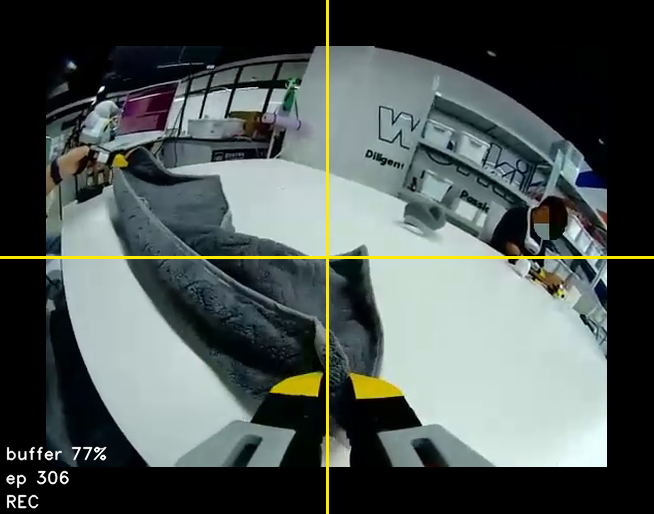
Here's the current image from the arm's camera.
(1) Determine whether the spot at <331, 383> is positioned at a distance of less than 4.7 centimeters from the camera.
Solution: No
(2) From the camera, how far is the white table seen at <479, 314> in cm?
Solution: 31.0 centimeters
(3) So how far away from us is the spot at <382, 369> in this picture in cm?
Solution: 18.3 centimeters
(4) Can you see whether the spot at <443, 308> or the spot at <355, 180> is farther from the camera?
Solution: The spot at <355, 180>
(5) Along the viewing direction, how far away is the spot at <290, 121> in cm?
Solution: 213.7 centimeters
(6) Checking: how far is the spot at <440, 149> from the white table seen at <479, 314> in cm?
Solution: 188.6 centimeters
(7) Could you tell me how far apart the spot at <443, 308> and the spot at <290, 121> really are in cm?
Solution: 254.0 centimeters
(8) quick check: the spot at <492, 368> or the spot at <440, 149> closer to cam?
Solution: The spot at <492, 368>
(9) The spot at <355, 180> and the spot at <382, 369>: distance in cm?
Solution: 276.2 centimeters
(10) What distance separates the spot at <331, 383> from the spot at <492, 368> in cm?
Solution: 25.7 centimeters
